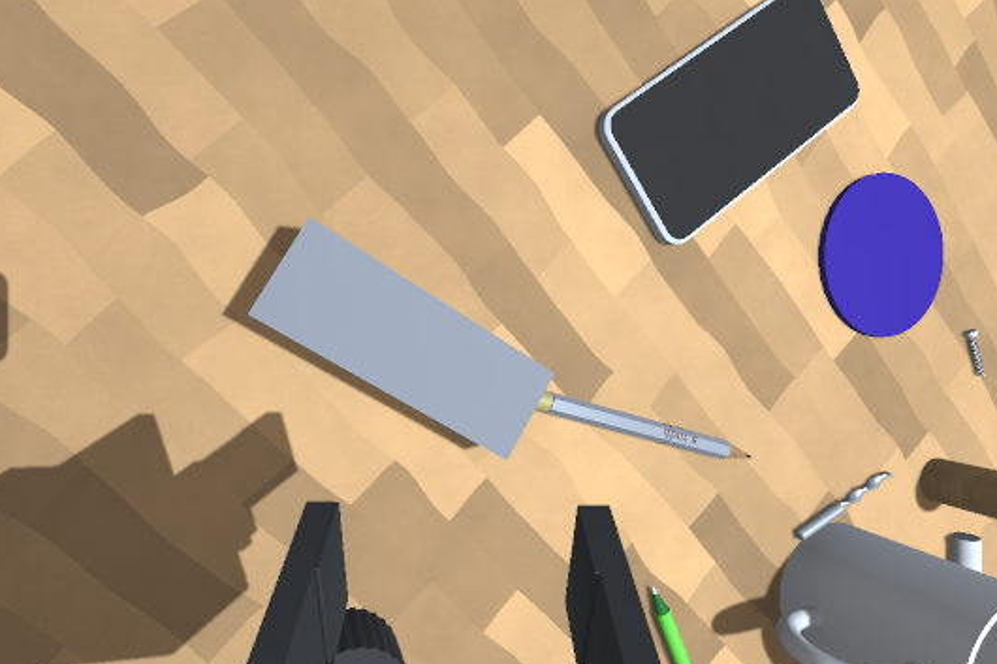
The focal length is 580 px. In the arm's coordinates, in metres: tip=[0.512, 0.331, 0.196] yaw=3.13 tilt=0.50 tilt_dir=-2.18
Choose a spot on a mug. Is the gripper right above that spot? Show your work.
Mug: pixel (930, 640)
Where the gripper would land: (358, 420)
Offset right in the image ≈ 0.234 m
Offset up in the image ≈ -0.090 m
Image right, in the arm's axes = (cos(yaw), sin(yaw)) = (cos(3.13), sin(3.13)) = (-1.000, 0.012)
Image up, in the arm's axes = (-sin(yaw), cos(yaw)) = (-0.012, -1.000)
Move = offset right × image right + offset up × image up = 0.234 × (-1.000, 0.012) + (-0.090) × (-0.012, -1.000) = (-0.233, 0.093) m
New position = tip + move = (0.512, 0.331) + (-0.233, 0.093) = (0.279, 0.424) m
Distance to move = √((-0.233)² + 0.093²) = 0.251 m
Lined up (within 0.02 m)? 0.251 ≥ 0.02, so no
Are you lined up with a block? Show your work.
Block: pixel (401, 339)
Where the gripper would land: (358, 420)
Offset right in the image ≈ 0.012 m
Offset up in the image ≈ 0.035 m
Image right, in the arm's axes = (cos(yaw), sin(yaw)) = (cos(3.13), sin(3.13)) = (-1.000, 0.012)
Image up, in the arm's axes = (-sin(yaw), cos(yaw)) = (-0.012, -1.000)
Move = offset right × image right + offset up × image up = 0.012 × (-1.000, 0.012) + 0.035 × (-0.012, -1.000) = (-0.012, -0.035) m
New position = tip + move = (0.512, 0.331) + (-0.012, -0.035) = (0.500, 0.296) m
Distance to move = √((-0.012)² + (-0.035)²) = 0.037 m
Lined up (within 0.02 m)? 0.037 ≥ 0.02, so no
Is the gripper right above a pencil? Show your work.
Pencil: pixel (636, 426)
Where the gripper would land: (358, 420)
Offset right in the image ≈ 0.130 m
Offset up in the image ≈ -0.005 m
Image right, in the arm's axes = (cos(yaw), sin(yaw)) = (cos(3.13), sin(3.13)) = (-1.000, 0.012)
Image up, in the arm's axes = (-sin(yaw), cos(yaw)) = (-0.012, -1.000)
Move = offset right × image right + offset up × image up = 0.130 × (-1.000, 0.012) + (-0.005) × (-0.012, -1.000) = (-0.130, 0.007) m
New position = tip + move = (0.512, 0.331) + (-0.130, 0.007) = (0.382, 0.338) m
Distance to move = √((-0.130)² + 0.007²) = 0.130 m
Lined up (within 0.02 m)? 0.130 ≥ 0.02, so no
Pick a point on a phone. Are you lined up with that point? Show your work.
Phone: pixel (730, 111)
Where the gripper would land: (358, 420)
Offset right in the image ≈ 0.178 m
Offset up in the image ≈ 0.148 m
Image right, in the arm's axes = (cos(yaw), sin(yaw)) = (cos(3.13), sin(3.13)) = (-1.000, 0.012)
Image up, in the arm's axes = (-sin(yaw), cos(yaw)) = (-0.012, -1.000)
Move = offset right × image right + offset up × image up = 0.178 × (-1.000, 0.012) + 0.148 × (-0.012, -1.000) = (-0.180, -0.146) m
New position = tip + move = (0.512, 0.331) + (-0.180, -0.146) = (0.332, 0.185) m
Distance to move = √((-0.180)² + (-0.146)²) = 0.232 m
Lined up (within 0.02 m)? 0.232 ≥ 0.02, so no
